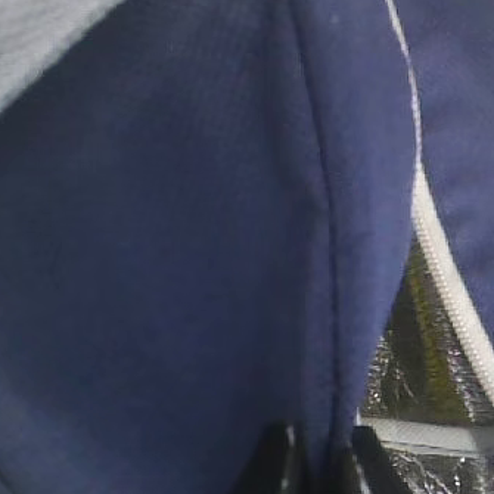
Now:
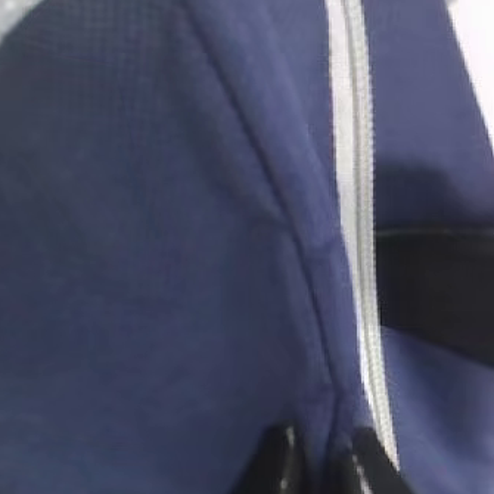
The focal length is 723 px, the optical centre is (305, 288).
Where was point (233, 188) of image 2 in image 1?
moved
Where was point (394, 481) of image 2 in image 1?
on the gripper
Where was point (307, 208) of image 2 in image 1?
moved
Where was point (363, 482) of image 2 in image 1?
on the gripper
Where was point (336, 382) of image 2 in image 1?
moved
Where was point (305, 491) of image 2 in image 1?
on the gripper
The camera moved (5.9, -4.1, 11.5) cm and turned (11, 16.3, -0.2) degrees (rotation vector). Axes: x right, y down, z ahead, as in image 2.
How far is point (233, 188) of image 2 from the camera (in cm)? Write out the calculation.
In image 1: it moved, so can't triangulate
Depth ≈ 11.3 cm
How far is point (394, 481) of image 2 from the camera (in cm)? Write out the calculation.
In image 1: it moves with the camera, so can't triangulate
Depth ≈ 9.6 cm
